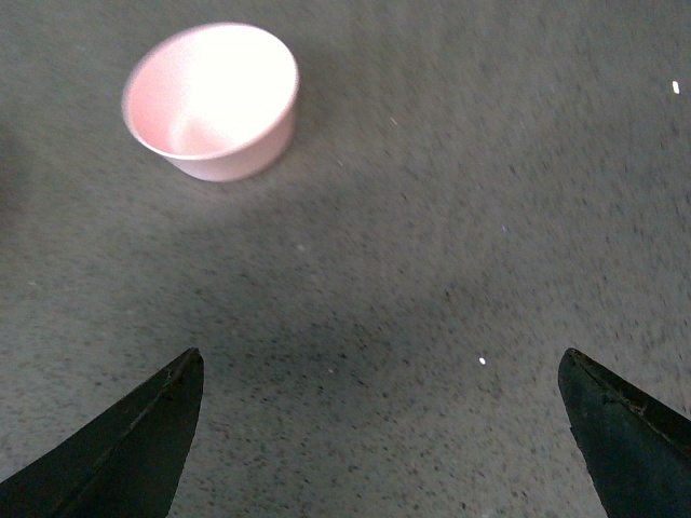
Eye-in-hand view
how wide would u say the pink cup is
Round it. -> 12 cm
